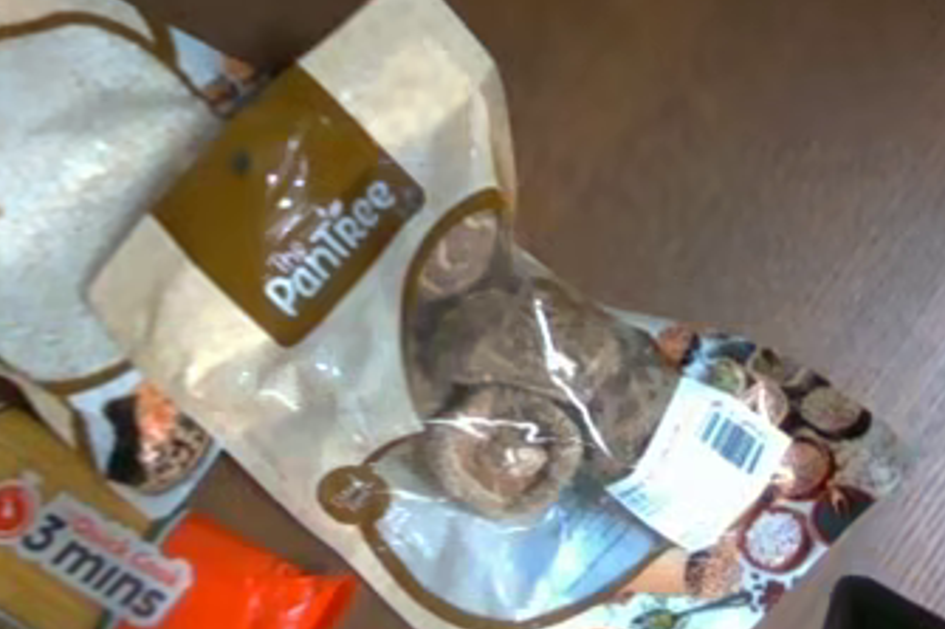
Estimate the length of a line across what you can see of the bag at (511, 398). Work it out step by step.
True size ≈ 22.6 cm
Edge pixels: (230, 126), (749, 628)
Apparent size = sqrt((749 - 230)^2 + (628 - 126)^2) = 722 px
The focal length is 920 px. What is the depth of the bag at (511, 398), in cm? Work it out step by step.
Distance from the camera = focal length * true size / apparent size = 920 * 22.6 / 722 = 28.8 cm
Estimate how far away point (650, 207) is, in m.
0.32
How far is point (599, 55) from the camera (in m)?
0.33
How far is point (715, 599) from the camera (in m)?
0.29
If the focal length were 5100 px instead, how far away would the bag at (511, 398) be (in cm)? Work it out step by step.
Distance from the camera = focal length * true size / apparent size = 5100 * 22.6 / 722 = 159.6 cm
